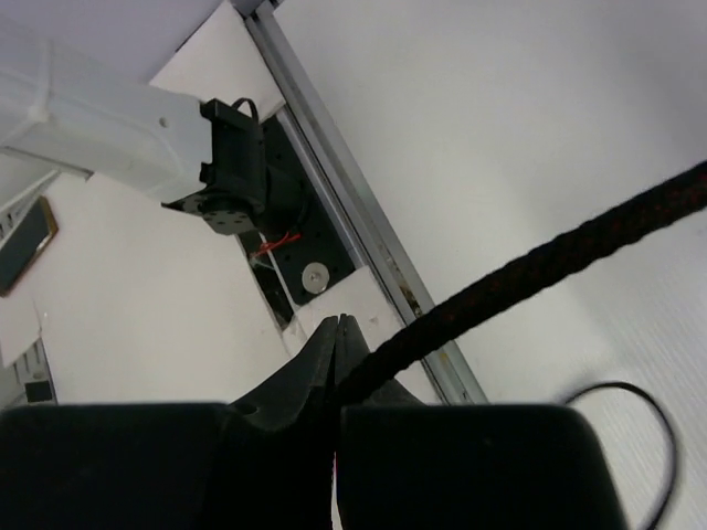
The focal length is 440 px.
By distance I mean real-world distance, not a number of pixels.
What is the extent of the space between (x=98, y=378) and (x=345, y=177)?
42.6 cm

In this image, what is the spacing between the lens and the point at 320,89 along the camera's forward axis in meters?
0.444

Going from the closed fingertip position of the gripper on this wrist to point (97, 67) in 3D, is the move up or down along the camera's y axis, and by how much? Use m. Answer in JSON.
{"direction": "up", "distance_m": 0.130}

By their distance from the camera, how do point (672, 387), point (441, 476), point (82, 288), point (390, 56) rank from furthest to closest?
point (82, 288) → point (390, 56) → point (672, 387) → point (441, 476)

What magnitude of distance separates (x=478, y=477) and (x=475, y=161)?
0.355 metres

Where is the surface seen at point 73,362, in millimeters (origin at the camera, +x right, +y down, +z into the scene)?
(-390, 131, 596)

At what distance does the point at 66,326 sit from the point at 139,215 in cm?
20.7

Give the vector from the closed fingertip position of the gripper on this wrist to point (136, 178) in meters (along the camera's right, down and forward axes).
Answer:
(-0.136, -0.077, 0.131)

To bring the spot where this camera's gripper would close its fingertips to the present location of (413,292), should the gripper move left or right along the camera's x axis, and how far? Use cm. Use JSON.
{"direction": "right", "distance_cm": 5.5}

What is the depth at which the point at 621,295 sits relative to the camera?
0.299 metres

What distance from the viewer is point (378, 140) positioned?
405 millimetres

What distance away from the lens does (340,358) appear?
103 mm

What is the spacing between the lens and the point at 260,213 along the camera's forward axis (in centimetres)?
36.9

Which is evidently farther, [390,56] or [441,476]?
[390,56]

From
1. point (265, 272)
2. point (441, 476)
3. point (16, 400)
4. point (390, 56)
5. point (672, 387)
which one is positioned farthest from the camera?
point (16, 400)

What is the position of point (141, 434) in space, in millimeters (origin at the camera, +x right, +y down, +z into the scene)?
(-16, 13, 33)

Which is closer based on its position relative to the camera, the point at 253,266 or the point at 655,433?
the point at 655,433

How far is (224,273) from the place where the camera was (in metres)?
0.478

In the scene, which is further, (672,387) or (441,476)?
(672,387)

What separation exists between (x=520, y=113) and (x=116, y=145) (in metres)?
0.290

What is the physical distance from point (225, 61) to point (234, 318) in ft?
0.983

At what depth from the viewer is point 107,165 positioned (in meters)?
0.261

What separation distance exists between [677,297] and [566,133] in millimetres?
139

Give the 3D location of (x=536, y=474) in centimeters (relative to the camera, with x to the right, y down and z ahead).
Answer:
(1.3, 1.5, 3.0)

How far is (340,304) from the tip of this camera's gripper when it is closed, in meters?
0.252

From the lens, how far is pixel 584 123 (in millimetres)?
322

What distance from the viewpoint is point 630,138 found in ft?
1.005
